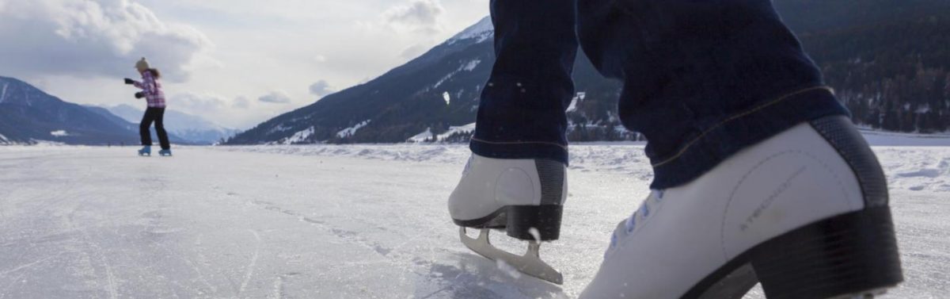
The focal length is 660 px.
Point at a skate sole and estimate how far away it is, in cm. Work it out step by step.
Position in the image: (522, 222)
Opposite edges: (452, 221), (560, 222)
Apparent size = √((560 − 452)² + (222 − 221)²) = 108 px
Actual size ≈ 15.0 cm
Distance from the camera = focal length × actual size / apparent size = 660 × 15.0 / 108 = 91.7 cm
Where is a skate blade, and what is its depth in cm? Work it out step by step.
Position in the image: (512, 259)
Opposite edges: (459, 234), (564, 277)
Apparent size = √((564 − 459)² + (277 − 234)²) = 113 px
Actual size ≈ 15.1 cm
Distance from the camera = focal length × actual size / apparent size = 660 × 15.1 / 113 = 88.2 cm
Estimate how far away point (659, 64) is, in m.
0.620
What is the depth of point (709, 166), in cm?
58.5
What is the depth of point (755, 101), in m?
0.564
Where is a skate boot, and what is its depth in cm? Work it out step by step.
Position in the image: (511, 208)
Opposite edges: (469, 159), (562, 281)
Apparent size = √((562 − 469)² + (281 − 159)²) = 153 px
Actual size ≈ 22.1 cm
Distance from the camera = focal length × actual size / apparent size = 660 × 22.1 / 153 = 95.3 cm
